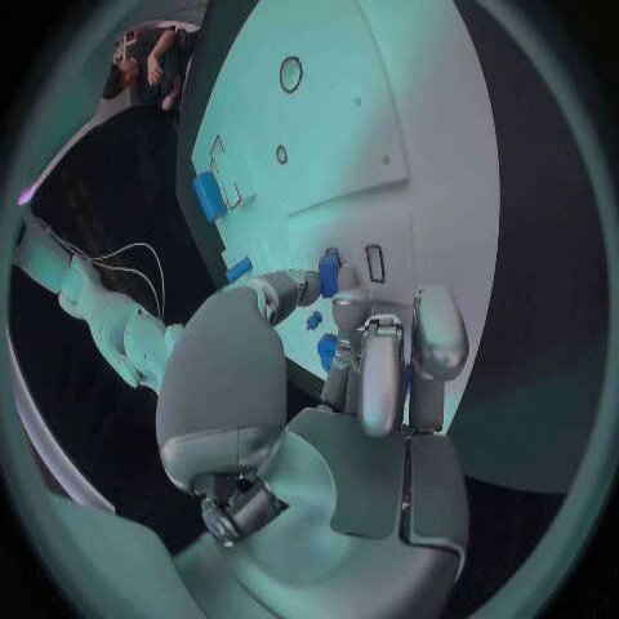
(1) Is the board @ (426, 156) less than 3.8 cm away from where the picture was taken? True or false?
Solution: false
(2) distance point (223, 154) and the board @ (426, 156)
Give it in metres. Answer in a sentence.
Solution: Point (223, 154) and the board @ (426, 156) are 0.19 m apart.
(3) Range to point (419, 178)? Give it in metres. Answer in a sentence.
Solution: From the lens, point (419, 178) is about 0.07 m away.
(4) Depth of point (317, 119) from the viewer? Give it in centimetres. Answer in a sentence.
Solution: The estimated depth of point (317, 119) from the camera is 9 cm.
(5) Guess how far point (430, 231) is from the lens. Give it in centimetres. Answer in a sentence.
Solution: Relative to the camera, point (430, 231) sits at a depth of 8 cm.
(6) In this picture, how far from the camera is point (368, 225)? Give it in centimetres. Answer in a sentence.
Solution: The distance from the camera to point (368, 225) is 11 cm.
